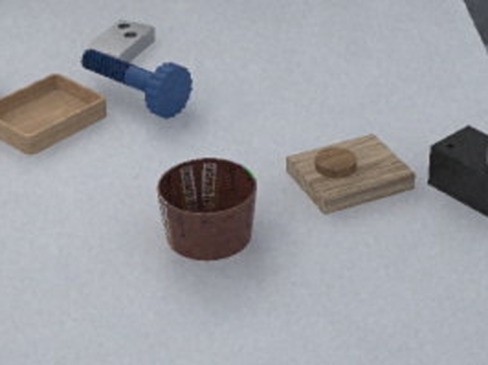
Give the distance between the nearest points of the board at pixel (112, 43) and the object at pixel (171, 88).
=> Around 2.1 centimetres
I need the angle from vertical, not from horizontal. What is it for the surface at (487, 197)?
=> Around 0 degrees
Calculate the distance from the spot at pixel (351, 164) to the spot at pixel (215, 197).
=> Around 10.9 centimetres
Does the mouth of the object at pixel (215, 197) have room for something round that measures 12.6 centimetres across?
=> Nope
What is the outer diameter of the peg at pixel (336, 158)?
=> Around 3.3 centimetres
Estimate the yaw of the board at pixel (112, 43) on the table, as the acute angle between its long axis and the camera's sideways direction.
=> Around 65 degrees
